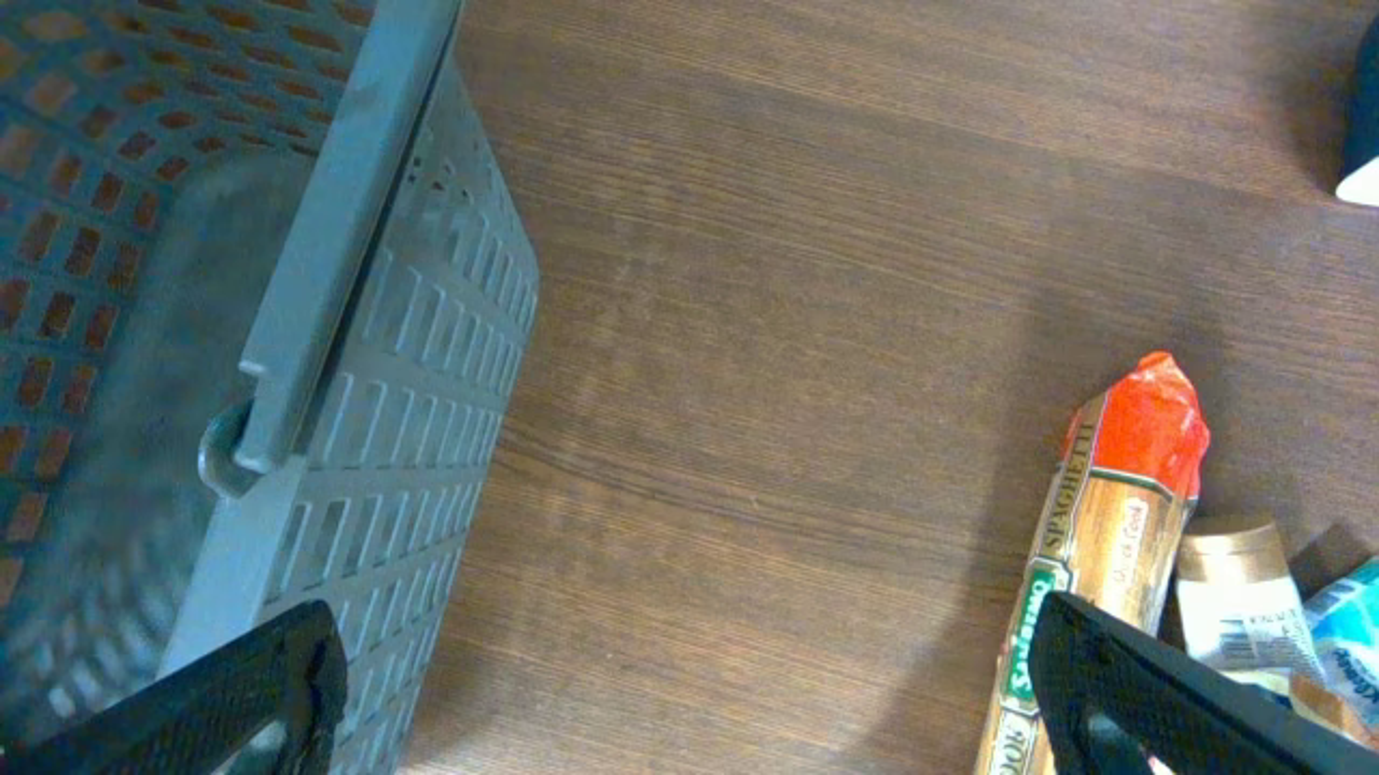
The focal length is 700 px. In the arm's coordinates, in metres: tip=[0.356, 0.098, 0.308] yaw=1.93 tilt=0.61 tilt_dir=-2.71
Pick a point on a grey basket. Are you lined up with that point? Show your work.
Grey basket: pixel (223, 375)
Going straight down, the gripper lands at: (720, 530)
Error right in the picture ≈ -0.293 m
Error up in the picture ≈ 0.088 m
Picture right, in the arm's axes = (cos(yaw), sin(yaw)) = (cos(1.93), sin(1.93)) = (-0.352, 0.936)
Picture up, in the arm's axes = (-sin(yaw), cos(yaw)) = (-0.936, -0.352)
Move = error right · picture right + error up · picture up = -0.293 · (-0.352, 0.936) + 0.088 · (-0.936, -0.352) = (0.021, -0.305) m
Goal = tip + move = (0.356, 0.098) + (0.021, -0.305) = (0.377, -0.207) m
Length of the move = √(0.021² + (-0.305)²) = 0.306 m
Lined up (within 0.02 m)? 0.306 ≥ 0.02, so no
